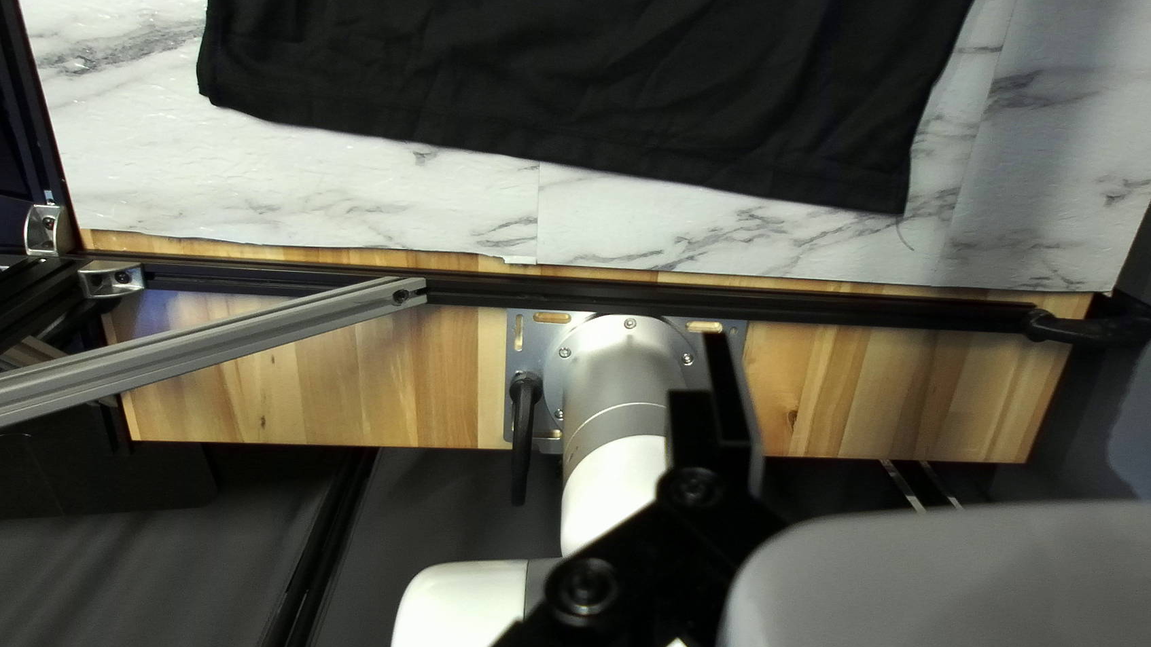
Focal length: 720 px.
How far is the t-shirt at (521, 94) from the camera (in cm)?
46.8
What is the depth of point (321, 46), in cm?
44.3
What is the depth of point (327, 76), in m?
0.451
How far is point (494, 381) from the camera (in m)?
0.572
